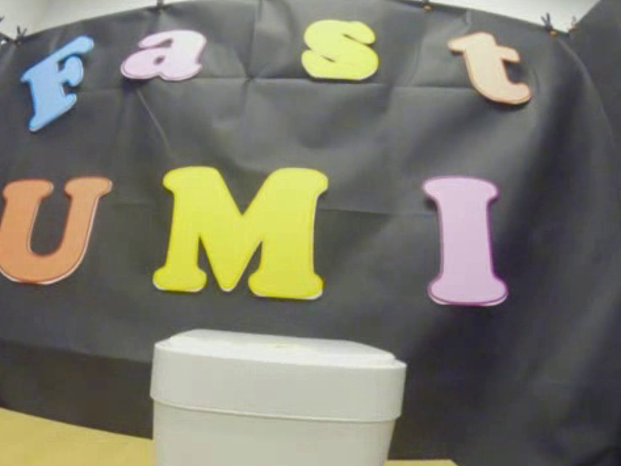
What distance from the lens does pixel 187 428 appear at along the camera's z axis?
25.5 centimetres

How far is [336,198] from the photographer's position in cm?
88.3

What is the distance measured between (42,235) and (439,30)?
120.9cm

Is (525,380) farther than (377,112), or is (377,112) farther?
(377,112)

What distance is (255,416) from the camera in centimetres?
26.0

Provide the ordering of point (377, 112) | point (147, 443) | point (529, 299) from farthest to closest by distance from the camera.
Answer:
point (377, 112) > point (529, 299) > point (147, 443)

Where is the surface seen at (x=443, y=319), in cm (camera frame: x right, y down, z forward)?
(27.1, 18.4, 80.1)

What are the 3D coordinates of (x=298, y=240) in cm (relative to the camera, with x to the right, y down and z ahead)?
(-2.3, 1.8, 84.9)

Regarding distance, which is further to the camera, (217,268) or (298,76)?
(298,76)

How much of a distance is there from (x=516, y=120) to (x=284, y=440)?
98.6 centimetres

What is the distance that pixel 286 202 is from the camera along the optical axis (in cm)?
87.5

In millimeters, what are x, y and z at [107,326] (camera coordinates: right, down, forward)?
(-427, 212, 788)

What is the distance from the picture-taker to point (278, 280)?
2.708ft

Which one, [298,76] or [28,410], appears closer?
[28,410]

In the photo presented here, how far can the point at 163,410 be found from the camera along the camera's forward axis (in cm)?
25.8

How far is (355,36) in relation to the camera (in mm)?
1033

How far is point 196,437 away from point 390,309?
60.6 cm

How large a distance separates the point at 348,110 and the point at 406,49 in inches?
12.07

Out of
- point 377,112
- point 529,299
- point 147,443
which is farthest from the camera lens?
point 377,112

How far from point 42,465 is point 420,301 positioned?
0.786 m

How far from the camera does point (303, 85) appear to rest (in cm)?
97.8

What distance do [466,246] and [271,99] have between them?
0.577 metres

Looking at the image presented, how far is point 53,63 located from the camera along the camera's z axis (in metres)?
0.992
